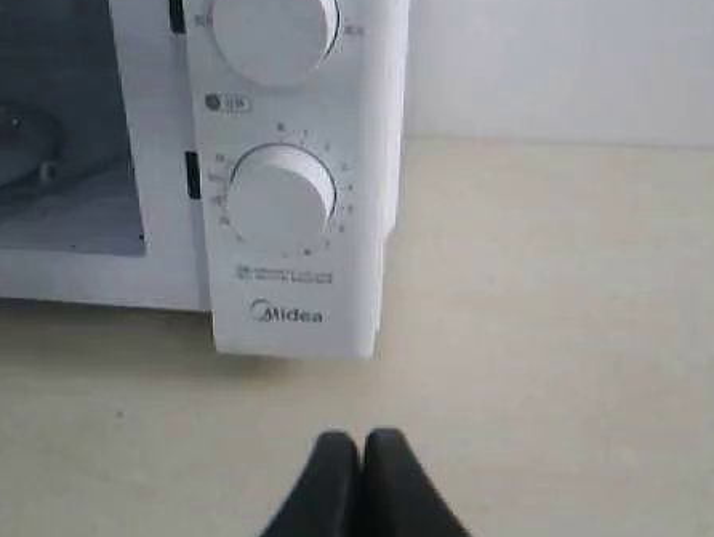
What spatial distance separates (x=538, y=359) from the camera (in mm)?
430

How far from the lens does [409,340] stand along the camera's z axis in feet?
1.45

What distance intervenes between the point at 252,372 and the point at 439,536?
1.109ft

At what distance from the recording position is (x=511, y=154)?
25.56 inches

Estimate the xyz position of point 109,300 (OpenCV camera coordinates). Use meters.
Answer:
(-0.134, 0.017, 0.430)

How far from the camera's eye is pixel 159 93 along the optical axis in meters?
0.36

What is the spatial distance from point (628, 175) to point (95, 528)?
47.0 centimetres

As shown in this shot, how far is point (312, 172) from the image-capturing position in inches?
12.96

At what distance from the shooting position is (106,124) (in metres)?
0.51

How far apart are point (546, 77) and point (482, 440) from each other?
0.35 metres

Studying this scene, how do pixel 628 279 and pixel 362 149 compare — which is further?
pixel 628 279

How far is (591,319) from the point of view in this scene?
461 mm

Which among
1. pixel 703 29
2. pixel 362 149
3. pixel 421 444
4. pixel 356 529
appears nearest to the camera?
pixel 356 529

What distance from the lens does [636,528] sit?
1.110 ft

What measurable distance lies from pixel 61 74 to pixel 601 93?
1.358 ft

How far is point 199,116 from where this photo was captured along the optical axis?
1.082 feet

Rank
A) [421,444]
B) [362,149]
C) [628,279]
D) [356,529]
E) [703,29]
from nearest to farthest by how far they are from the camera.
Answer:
1. [356,529]
2. [362,149]
3. [421,444]
4. [628,279]
5. [703,29]

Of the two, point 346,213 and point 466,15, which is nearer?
point 346,213

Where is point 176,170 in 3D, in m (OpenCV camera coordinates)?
(-0.086, -0.047, 0.381)

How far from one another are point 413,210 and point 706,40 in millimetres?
259

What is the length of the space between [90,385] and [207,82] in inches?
6.94

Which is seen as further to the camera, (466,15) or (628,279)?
(466,15)

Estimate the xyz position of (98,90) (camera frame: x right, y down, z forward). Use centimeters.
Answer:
(-17.9, -12.3, 55.2)
